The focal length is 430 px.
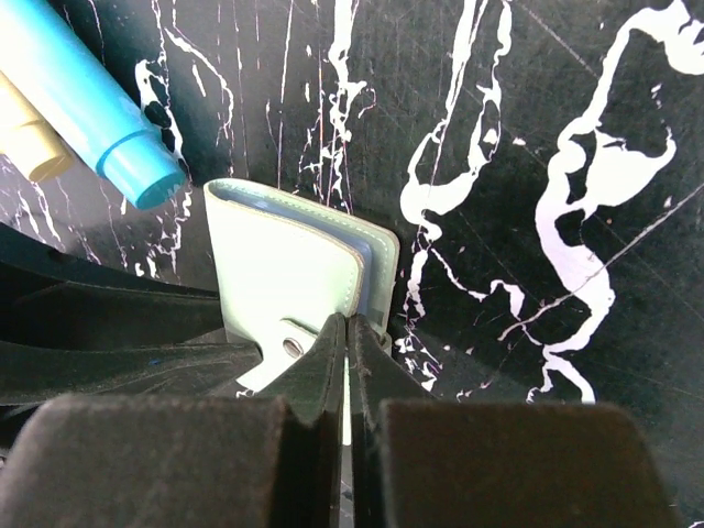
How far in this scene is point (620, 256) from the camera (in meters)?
0.11

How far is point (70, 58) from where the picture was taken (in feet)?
0.56

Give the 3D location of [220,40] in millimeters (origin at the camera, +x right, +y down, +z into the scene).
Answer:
(-45, -78, 146)

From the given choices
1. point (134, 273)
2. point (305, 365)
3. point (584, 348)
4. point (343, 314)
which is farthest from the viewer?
point (134, 273)

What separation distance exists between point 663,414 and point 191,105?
0.19 m

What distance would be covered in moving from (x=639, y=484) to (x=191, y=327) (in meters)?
0.20

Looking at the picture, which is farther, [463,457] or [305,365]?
[305,365]

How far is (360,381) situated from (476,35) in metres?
0.08

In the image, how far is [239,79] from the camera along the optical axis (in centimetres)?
14.9

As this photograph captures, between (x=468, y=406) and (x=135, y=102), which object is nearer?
(x=468, y=406)

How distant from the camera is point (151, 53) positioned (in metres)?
0.17

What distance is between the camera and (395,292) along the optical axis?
15.3cm

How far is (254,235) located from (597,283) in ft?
0.36

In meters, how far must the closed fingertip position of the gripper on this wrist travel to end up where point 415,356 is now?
0.03

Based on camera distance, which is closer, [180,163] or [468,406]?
[468,406]

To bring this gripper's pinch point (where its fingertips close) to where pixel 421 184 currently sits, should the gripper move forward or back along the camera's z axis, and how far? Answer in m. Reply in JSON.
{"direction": "back", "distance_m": 0.021}

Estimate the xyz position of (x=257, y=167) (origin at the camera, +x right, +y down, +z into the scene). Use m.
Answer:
(-0.036, -0.038, 0.164)

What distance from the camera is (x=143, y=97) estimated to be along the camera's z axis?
18.4 centimetres

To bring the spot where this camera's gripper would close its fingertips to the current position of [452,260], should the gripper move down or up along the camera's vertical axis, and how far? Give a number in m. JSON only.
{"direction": "up", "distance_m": 0.022}

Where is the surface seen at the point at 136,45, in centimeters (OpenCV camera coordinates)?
(-8.7, -9.0, 17.2)

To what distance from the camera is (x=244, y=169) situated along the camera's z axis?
16.9 centimetres

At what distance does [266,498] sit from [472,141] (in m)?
0.10

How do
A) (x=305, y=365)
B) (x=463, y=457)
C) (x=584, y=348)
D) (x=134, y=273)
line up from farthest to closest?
1. (x=134, y=273)
2. (x=584, y=348)
3. (x=305, y=365)
4. (x=463, y=457)

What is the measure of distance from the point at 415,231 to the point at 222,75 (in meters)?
0.09

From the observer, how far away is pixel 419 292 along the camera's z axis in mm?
147

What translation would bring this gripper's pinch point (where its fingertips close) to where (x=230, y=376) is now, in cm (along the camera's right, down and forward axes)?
(-5.3, 2.8, 4.2)

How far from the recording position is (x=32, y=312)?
155 mm
